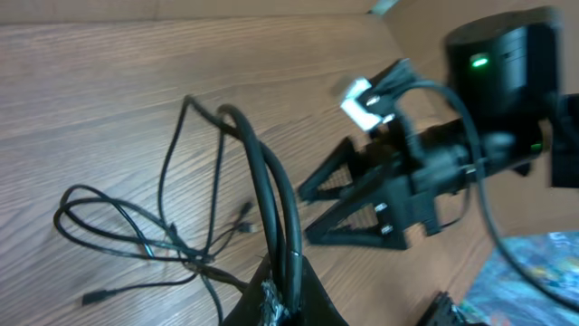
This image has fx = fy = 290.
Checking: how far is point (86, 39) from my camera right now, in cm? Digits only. 44.8
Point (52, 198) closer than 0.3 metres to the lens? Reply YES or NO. NO
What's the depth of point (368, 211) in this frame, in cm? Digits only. 22.6
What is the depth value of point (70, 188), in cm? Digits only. 37.4
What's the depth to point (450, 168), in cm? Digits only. 22.8
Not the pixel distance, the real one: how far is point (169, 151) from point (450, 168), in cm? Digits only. 38.8
